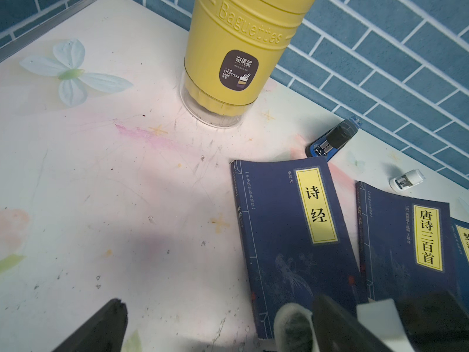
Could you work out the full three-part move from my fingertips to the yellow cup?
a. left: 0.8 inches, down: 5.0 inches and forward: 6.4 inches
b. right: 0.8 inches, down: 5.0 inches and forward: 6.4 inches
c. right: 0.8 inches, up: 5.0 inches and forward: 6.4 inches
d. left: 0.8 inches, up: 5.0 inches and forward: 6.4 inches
c
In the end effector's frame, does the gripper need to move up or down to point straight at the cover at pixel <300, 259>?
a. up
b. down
b
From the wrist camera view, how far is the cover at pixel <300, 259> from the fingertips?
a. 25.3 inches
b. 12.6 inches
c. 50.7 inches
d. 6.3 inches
d
